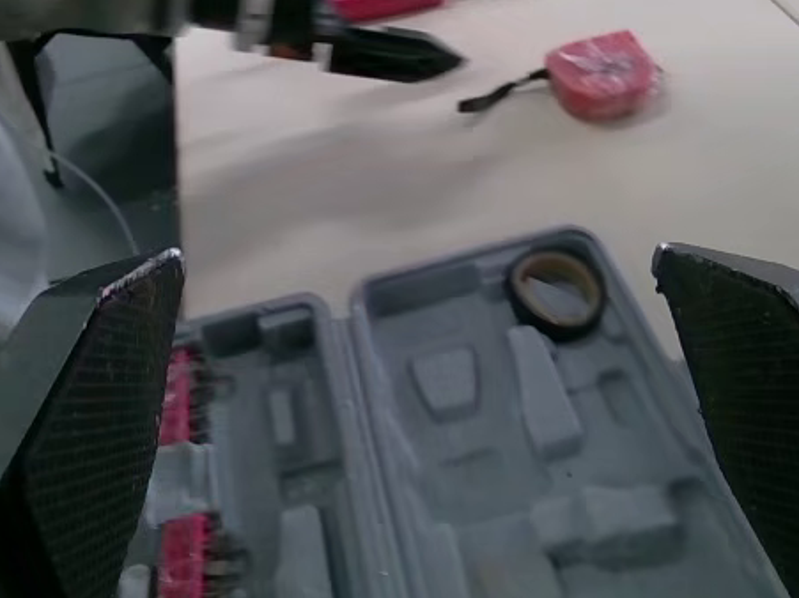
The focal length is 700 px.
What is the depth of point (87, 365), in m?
0.069
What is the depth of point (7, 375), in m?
0.064
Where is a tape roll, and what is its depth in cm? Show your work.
Position in the image: (543, 266)
Opposite edges: (512, 266), (599, 317)
Size in pixels = sqrt((599 - 512)^2 + (317 - 266)^2) = 101 px
Real size: about 4.4 cm
Distance from the camera = focal length * real size / size in pixels = 700 * 4.4 / 101 = 30.5 cm
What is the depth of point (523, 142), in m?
0.396
